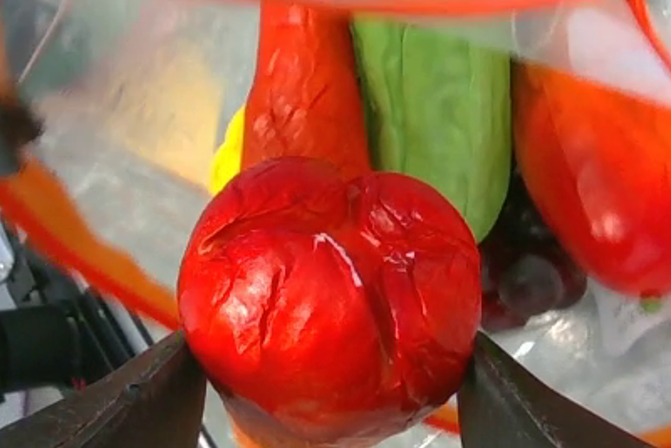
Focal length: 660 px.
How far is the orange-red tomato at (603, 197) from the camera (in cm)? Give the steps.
True size ≈ 4.8 cm
Edge pixels: (580, 266), (637, 97)
Size in pixels = sqrt((637 - 580)^2 + (266 - 97)^2) = 178 px
Distance = focal length * true size / size in pixels = 660 * 4.8 / 178 = 17.8 cm
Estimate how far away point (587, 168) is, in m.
0.177
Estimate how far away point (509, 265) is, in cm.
22.1
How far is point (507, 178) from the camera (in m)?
0.203
